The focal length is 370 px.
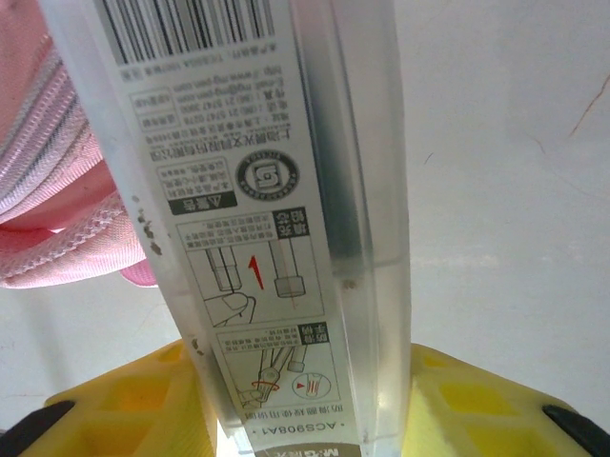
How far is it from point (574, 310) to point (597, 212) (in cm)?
4.3

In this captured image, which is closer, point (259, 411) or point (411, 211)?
point (259, 411)

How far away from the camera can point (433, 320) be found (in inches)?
6.78

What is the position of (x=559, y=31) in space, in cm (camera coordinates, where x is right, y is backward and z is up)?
(8.3, -11.9, 6.3)

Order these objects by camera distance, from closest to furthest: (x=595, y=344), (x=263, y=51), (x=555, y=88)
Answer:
(x=263, y=51) → (x=555, y=88) → (x=595, y=344)

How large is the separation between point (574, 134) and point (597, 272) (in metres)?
0.056

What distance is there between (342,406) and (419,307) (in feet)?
0.344

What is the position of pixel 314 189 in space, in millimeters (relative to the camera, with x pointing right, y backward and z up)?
(2, -60, 6)

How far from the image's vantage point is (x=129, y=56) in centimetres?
5.3

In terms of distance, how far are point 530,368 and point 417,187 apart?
3.90 inches

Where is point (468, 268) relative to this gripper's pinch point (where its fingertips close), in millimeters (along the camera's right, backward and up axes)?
(69, -64, 17)

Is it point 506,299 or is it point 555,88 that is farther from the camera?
point 506,299

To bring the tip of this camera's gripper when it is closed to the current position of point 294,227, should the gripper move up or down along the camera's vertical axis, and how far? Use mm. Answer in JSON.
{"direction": "up", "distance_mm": 34}

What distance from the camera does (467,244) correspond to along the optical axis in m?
0.154

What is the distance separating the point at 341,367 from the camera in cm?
7.3

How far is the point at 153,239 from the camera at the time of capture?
6.5 cm

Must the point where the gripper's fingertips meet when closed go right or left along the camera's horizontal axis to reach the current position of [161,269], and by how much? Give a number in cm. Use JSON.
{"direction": "left", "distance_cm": 2.7}

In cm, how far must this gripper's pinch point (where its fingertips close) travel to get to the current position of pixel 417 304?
9.3

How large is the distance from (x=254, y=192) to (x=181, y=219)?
1.3 cm

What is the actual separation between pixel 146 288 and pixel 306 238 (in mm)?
189

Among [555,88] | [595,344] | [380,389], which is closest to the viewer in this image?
[380,389]

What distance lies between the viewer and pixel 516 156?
13.6 centimetres

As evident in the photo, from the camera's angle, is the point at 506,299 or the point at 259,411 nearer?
the point at 259,411

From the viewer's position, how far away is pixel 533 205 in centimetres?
14.1

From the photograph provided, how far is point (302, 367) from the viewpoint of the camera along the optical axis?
0.074 m

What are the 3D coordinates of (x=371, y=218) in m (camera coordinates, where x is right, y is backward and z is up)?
(0.012, -0.064, 0.001)

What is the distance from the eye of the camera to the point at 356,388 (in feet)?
0.247
